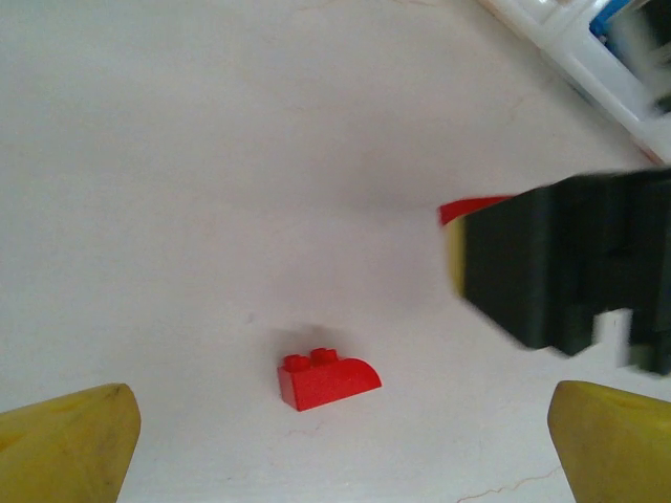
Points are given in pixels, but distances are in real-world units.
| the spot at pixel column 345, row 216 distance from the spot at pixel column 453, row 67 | 157 mm. |
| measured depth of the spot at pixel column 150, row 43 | 235 mm. |
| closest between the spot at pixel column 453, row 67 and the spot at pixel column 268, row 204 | The spot at pixel column 268, row 204. |
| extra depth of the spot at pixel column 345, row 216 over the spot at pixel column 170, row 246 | 41 mm. |
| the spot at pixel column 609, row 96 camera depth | 331 mm. |
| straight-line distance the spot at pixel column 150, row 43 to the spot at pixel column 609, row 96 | 342 mm. |
